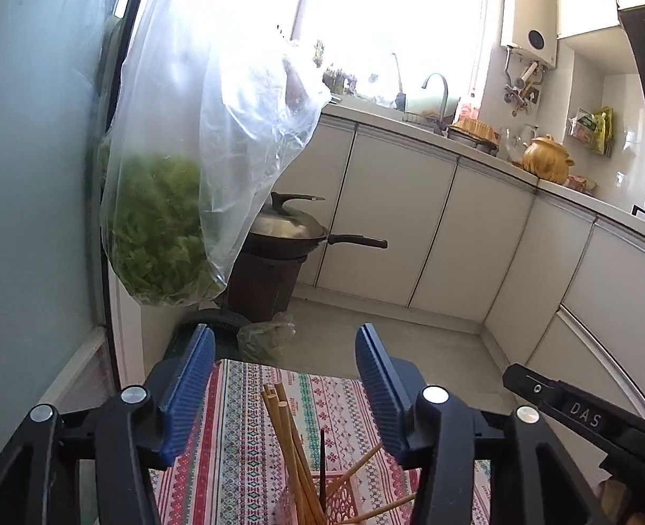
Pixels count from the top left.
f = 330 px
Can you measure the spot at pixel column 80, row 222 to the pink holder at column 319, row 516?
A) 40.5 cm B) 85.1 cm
A)
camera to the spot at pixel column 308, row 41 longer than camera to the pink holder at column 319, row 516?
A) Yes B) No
A)
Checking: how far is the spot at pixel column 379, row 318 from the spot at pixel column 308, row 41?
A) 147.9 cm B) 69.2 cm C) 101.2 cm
A)
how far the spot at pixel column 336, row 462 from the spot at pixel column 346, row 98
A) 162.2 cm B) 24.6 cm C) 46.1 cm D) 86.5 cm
A)
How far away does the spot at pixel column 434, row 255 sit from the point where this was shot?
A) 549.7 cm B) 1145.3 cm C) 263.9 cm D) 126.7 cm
D)
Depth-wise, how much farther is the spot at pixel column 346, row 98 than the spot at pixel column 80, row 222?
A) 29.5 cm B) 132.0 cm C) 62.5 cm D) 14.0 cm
B)
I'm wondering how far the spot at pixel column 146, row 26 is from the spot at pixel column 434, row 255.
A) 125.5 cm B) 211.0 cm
A)
